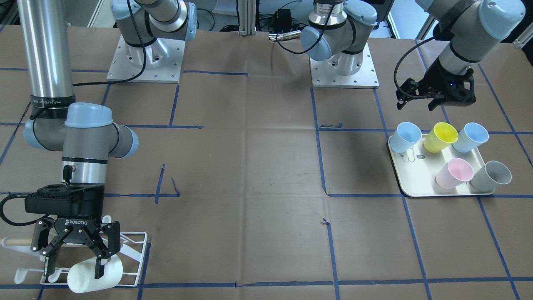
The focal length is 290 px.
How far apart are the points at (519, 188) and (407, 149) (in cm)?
36.1
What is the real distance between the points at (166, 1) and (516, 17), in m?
0.765
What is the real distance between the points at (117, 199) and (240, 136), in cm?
40.9
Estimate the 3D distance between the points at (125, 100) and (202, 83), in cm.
27.0
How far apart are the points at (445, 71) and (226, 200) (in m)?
0.637
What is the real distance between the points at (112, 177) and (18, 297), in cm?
34.8
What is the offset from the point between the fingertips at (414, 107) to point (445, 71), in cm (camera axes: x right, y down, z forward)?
-0.8, -5.6, -15.0
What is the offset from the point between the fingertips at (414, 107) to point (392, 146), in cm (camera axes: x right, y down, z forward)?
-0.5, 10.7, 13.3
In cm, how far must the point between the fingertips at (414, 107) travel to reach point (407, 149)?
18.3
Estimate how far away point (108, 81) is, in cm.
104.0
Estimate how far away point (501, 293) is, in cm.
75.7
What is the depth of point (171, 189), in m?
0.843
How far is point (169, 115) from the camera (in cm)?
98.5
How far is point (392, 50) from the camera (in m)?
1.198
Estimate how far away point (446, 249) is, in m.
0.804
